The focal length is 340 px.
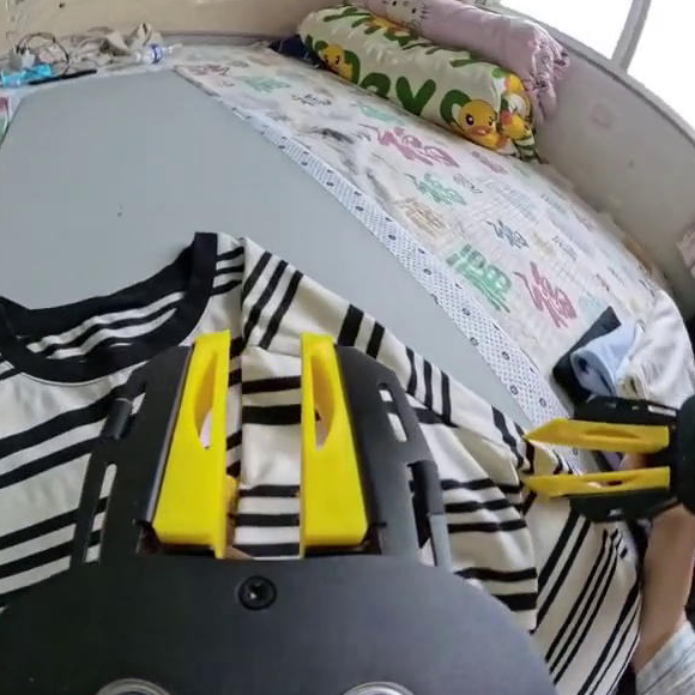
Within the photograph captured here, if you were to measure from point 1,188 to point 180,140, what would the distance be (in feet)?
1.234

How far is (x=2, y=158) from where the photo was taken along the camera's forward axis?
0.371 meters

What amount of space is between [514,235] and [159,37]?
75.10 inches

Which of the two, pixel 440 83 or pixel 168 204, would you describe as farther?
pixel 440 83

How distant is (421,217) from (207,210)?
0.412 m

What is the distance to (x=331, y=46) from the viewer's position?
135.9 centimetres

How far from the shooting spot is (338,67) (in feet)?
4.561

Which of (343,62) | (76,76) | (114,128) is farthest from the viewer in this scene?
(343,62)

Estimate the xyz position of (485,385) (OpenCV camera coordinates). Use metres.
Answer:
(0.181, 0.049, 0.428)

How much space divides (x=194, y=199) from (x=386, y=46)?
5.023 ft

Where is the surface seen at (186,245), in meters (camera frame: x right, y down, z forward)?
(-0.204, -0.134, 0.386)

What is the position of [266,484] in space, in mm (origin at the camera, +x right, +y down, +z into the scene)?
(-60, 109, 248)

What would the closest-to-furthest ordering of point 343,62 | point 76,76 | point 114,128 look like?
point 114,128
point 76,76
point 343,62

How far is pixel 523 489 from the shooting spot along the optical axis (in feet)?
1.080

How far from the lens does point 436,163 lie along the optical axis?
89.1cm

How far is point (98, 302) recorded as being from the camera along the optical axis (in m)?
0.290

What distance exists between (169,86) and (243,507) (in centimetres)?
121.2

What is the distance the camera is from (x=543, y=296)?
0.638m

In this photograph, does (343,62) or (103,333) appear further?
(343,62)

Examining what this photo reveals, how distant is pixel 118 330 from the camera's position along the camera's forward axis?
0.278 m

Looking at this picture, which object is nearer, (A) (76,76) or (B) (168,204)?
(B) (168,204)

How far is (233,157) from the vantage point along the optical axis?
0.561m

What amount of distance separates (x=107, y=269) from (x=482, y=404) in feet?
1.532
